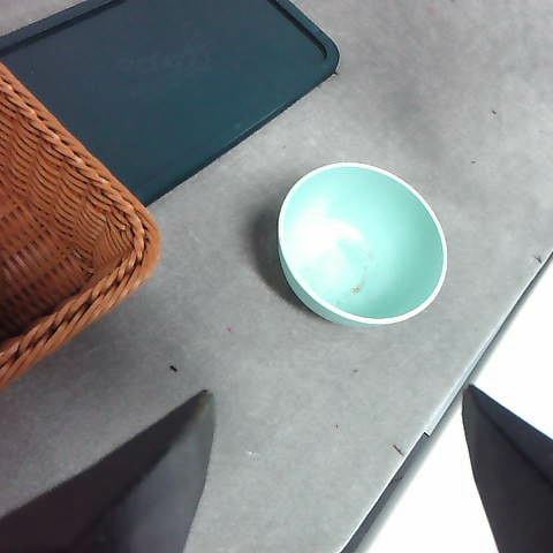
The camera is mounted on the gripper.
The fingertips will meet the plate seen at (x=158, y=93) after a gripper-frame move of 14 cm left, 6 cm up and 32 cm forward.
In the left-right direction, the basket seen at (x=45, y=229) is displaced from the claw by 19 cm left.
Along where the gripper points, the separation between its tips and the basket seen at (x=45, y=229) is 22 cm.
